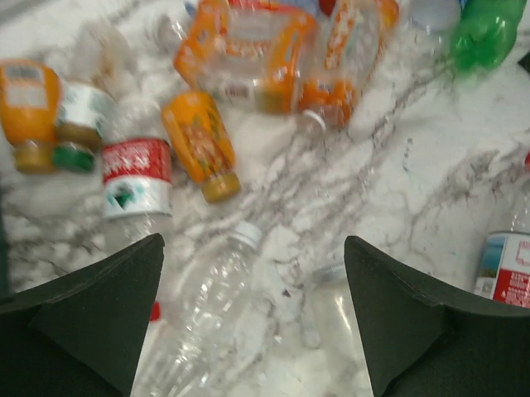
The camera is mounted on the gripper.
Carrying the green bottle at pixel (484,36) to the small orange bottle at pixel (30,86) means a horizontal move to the left in the frame.
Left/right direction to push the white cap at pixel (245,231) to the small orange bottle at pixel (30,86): left.
